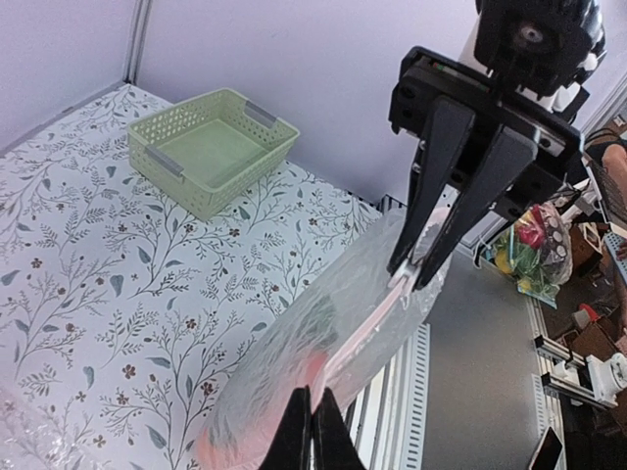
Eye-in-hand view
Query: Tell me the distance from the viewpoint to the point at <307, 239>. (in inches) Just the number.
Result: 23.5
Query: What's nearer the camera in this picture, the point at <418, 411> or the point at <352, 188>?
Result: point at <418, 411>
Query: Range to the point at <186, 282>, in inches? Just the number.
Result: 17.4
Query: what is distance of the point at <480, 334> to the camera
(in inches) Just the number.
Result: 24.4
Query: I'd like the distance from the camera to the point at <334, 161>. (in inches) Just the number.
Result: 30.3
